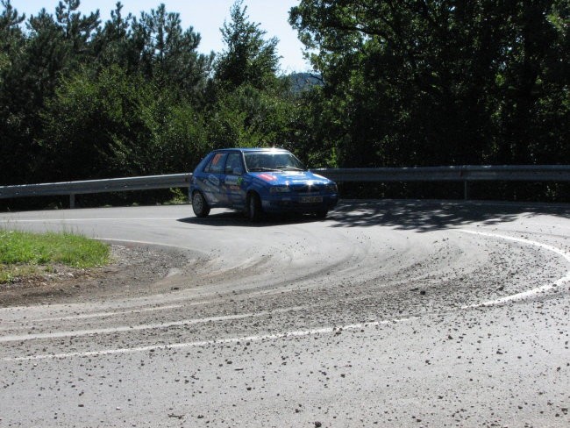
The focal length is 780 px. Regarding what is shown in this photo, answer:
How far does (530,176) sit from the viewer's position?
63.6 feet

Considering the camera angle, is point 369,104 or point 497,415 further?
point 369,104

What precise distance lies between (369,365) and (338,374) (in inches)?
12.4

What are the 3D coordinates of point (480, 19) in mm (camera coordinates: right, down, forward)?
(5966, -5913, 23656)

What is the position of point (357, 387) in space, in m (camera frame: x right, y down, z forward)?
(0.49, 1.17, 5.23)

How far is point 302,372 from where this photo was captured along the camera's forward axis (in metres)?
5.57

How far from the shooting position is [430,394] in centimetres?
507

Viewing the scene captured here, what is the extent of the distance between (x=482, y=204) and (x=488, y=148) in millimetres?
7509

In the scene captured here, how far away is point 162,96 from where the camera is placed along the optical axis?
105ft

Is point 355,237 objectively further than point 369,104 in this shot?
No

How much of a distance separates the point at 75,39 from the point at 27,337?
41725mm

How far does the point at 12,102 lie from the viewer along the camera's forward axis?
37938mm

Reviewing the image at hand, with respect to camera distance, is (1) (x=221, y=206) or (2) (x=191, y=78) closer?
(1) (x=221, y=206)

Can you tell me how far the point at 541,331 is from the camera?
21.3 ft

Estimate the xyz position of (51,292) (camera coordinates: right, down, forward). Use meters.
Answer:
(-2.74, 0.92, 9.11)

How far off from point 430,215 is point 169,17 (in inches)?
1256

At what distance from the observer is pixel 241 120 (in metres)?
28.5

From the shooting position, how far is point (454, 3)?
2344 cm

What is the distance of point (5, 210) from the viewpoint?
33219mm

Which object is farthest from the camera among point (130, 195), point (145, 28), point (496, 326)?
point (145, 28)

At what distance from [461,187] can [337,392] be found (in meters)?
18.2

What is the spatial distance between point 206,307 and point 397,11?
1942 cm

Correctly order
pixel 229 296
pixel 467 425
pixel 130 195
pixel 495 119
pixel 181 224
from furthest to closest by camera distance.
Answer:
1. pixel 130 195
2. pixel 495 119
3. pixel 181 224
4. pixel 229 296
5. pixel 467 425
